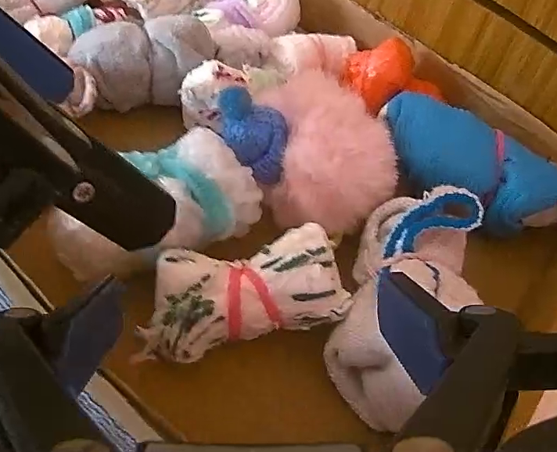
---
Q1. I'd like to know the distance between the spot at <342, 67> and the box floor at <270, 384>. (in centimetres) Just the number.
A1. 16.4

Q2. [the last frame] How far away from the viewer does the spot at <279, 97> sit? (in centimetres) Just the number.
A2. 21.7

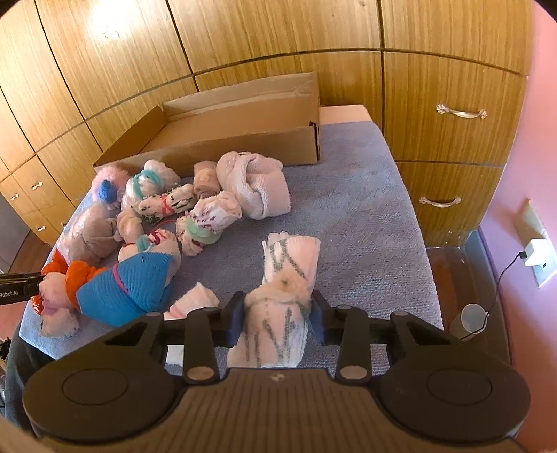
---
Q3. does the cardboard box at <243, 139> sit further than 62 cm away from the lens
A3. No.

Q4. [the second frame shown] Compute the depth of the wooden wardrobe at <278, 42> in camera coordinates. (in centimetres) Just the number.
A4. 34.1

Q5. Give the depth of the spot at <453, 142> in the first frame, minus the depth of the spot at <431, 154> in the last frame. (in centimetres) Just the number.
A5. -23.3

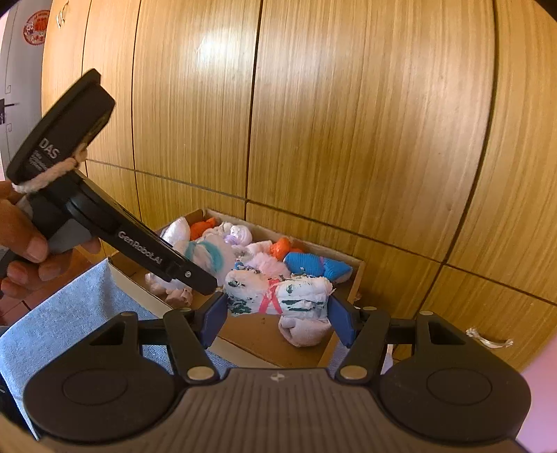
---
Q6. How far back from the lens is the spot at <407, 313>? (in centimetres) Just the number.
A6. 37.3

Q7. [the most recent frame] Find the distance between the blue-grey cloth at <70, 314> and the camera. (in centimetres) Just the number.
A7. 25.5

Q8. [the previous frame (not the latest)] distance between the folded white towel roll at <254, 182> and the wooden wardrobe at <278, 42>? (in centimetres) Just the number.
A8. 30.5

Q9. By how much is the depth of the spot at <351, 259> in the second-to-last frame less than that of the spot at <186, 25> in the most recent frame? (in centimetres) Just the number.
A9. 13.5

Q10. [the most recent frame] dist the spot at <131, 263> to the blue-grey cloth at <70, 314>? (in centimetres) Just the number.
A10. 12.6

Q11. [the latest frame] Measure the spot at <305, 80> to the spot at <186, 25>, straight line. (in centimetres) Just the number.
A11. 26.1

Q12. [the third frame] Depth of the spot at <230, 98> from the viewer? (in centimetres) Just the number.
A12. 36.1

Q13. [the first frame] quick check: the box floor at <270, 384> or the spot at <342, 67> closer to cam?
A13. box floor at <270, 384>

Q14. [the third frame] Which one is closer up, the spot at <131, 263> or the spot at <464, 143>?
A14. spot at <464, 143>

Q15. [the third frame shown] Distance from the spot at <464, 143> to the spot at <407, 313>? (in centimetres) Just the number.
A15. 27.6

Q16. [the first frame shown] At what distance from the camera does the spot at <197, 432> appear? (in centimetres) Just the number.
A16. 17.7

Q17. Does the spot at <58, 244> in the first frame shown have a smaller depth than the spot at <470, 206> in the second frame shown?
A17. Yes.

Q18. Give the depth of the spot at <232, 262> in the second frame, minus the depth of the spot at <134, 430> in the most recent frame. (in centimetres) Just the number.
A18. 18.0

